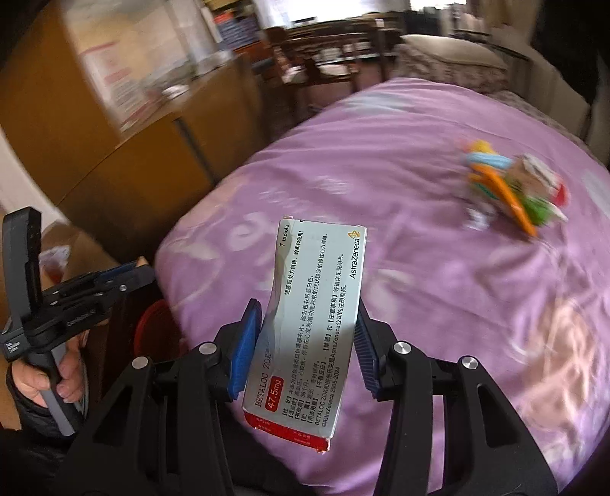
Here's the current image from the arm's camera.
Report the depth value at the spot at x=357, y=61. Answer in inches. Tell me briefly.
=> The depth is 80.9 in.
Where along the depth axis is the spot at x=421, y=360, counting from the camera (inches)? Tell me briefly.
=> 2.6 in.
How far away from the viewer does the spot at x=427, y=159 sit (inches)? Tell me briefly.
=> 12.4 in or so.
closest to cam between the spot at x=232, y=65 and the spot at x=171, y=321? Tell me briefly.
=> It's the spot at x=171, y=321.
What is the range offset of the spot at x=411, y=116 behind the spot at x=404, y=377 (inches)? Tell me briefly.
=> Depth difference is 13.2 in.
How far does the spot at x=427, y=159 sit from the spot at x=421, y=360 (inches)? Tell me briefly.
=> ~13.3 in
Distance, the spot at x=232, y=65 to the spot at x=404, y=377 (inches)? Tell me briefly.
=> Just about 42.5 in.
